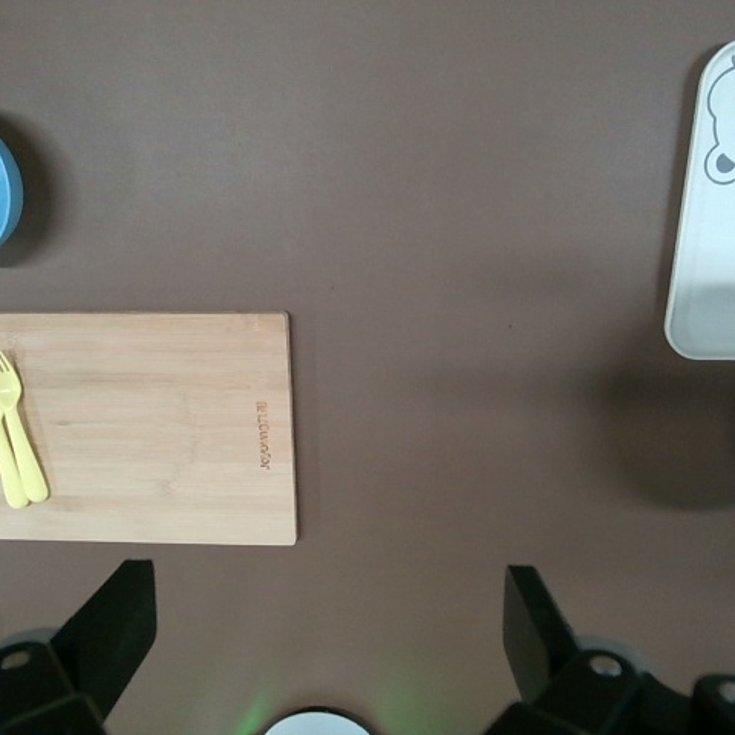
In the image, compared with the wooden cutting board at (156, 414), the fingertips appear lower.
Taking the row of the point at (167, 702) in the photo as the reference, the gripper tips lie above it.
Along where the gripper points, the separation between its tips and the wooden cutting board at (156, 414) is 16.0 inches.
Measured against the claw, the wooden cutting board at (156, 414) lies left.
